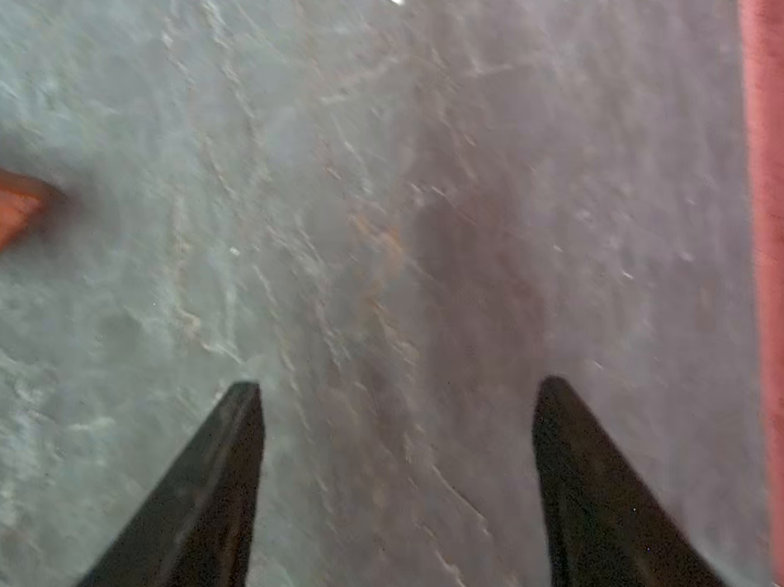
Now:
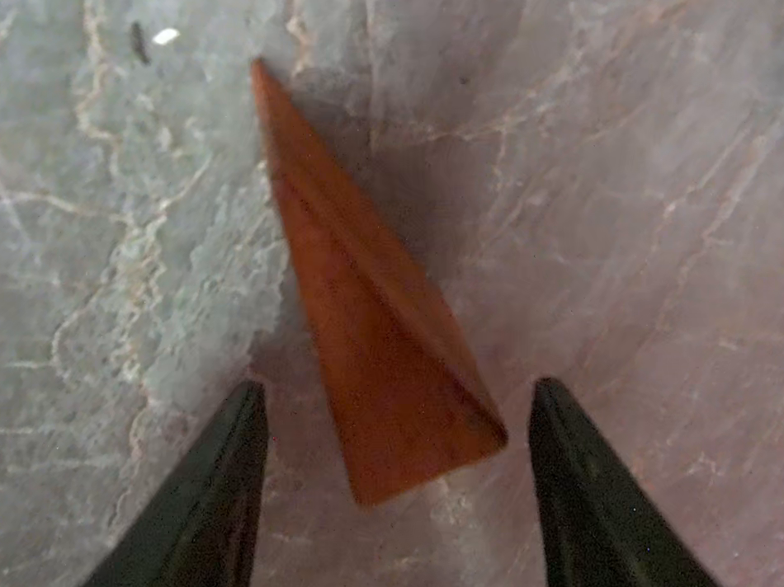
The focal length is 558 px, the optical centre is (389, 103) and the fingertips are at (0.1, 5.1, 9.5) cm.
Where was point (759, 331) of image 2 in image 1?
[349, 77]
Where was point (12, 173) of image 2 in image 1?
out of view
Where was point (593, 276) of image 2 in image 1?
[154, 109]
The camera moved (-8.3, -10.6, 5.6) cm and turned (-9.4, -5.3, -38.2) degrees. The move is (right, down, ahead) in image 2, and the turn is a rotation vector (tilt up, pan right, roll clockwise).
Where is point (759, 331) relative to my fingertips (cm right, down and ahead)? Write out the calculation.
In image 1: (349, 77)
Lens distortion: small
With the camera's turn undone = (349, 77) rotated by (9.4, 5.3, 38.2) degrees = (452, -13)
Disparity in y = -13 − 331 = -344 px
Pixels from centre = -13 − 103 = -116 px
Depth = (focal length × move down − pixels from centre × move ahead) / disparity = (558 × (-10.6) − (-116) × 5.6) / (-344) = (-5914.8 − (-649.6)) / (-344) = -5265.2 / (-344) = 15.3 cm
Right of the camera ≈ 10.2 cm
Down from the camera ≈ 5.9 cm
Offset = (right, down, depth) − fingertips = (10.2, 5.9, 15.3) − (0.1, 5.1, 9.5) = (10.1, 0.8, 5.8) cm
Between the fingers? no
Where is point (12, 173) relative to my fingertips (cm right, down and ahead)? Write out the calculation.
In image 1: out of view, so can't triangulate
Depth ≈ 7.8 cm
Right of the camera = (x − centre x) × depth / focal length = (12 − 389) × 7.8 / 558 = -5.3 cm
Down from the camera = (y − centre y) × depth / focal length = (173 − 103) × 7.8 / 558 = 1.0 cm
Offset = (right, down, depth) − fingertips = (-5.3, 1.0, 7.8) − (0.1, 5.1, 9.5) = (-5.4, -4.1, -1.7) cm
Between the fingers? no
